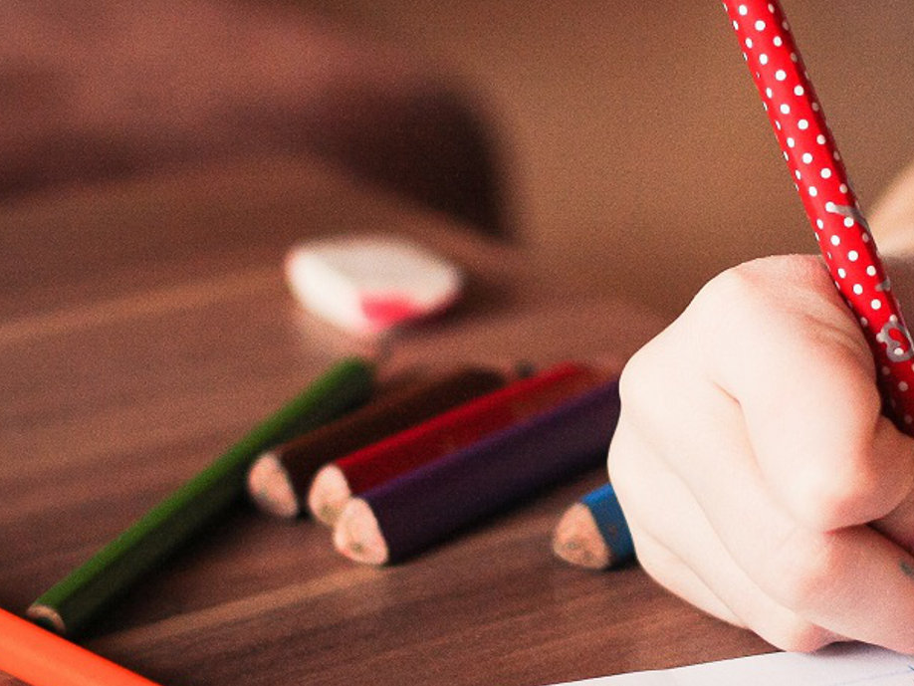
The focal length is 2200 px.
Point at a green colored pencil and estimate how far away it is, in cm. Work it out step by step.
Position in the image: (196, 503)
Endpoints: (44, 625), (368, 365)
Size in the image = √((368 − 44)² + (625 − 365)²) = 415 px
Physical size ≈ 6.1 cm
Depth = focal length × physical size ÷ size in the image = 2200 × 6.1 ÷ 415 = 32.3 cm
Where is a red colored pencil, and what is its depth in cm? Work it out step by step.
Position in the image: (441, 436)
Endpoints: (308, 497), (594, 371)
Size in the image = √((594 − 308)² + (497 − 371)²) = 313 px
Physical size ≈ 4.8 cm
Depth = focal length × physical size ÷ size in the image = 2200 × 4.8 ÷ 313 = 33.7 cm
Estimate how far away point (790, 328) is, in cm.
27.6
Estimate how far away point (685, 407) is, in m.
0.285
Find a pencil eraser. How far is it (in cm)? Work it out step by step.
Position in the image: (370, 282)
Endpoints: (287, 276), (460, 285)
Size in the image = √((460 − 287)² + (285 − 276)²) = 173 px
Physical size ≈ 3.3 cm
Depth = focal length × physical size ÷ size in the image = 2200 × 3.3 ÷ 173 = 42.0 cm
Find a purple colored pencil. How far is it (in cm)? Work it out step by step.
Position in the image: (478, 480)
Endpoints: (337, 547), (617, 411)
Size in the image = √((617 − 337)² + (547 − 411)²) = 311 px
Physical size ≈ 4.6 cm
Depth = focal length × physical size ÷ size in the image = 2200 × 4.6 ÷ 311 = 32.5 cm
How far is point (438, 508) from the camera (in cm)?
32.0
